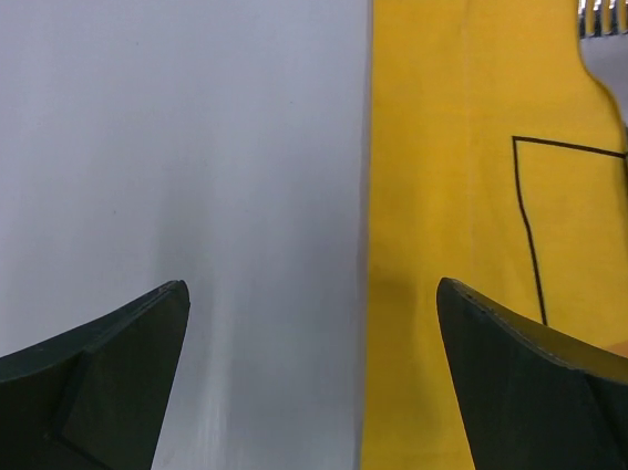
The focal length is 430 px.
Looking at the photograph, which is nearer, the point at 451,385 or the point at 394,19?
the point at 451,385

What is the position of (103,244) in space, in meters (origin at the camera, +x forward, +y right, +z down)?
(0.187, -0.092, 0.004)

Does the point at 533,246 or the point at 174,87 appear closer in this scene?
the point at 533,246

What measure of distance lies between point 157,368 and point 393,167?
120 millimetres

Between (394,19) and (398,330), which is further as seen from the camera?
(394,19)

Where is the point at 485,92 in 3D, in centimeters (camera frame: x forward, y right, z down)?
(18.7, 7.4, -6.2)

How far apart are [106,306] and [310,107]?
0.123m

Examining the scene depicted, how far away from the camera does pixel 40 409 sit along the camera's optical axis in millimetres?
70

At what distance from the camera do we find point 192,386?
17.2 centimetres

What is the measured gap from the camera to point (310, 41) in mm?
200

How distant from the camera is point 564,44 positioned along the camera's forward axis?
0.189m

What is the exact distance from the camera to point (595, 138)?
18.0cm

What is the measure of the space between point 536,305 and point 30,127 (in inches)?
9.37

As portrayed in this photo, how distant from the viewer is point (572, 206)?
175 millimetres

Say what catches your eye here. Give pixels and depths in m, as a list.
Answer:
- fork [613,37]: 0.187 m

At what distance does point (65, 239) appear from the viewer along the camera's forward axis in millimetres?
189

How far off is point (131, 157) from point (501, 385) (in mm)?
173

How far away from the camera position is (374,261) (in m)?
0.176
